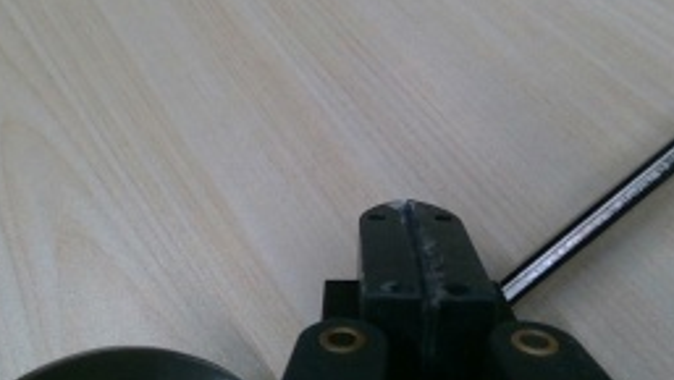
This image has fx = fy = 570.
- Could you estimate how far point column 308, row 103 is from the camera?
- 149 mm
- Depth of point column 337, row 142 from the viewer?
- 142 mm
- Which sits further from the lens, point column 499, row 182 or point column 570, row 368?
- point column 499, row 182
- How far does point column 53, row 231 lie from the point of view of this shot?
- 145 mm
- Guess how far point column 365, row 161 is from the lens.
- 139 mm
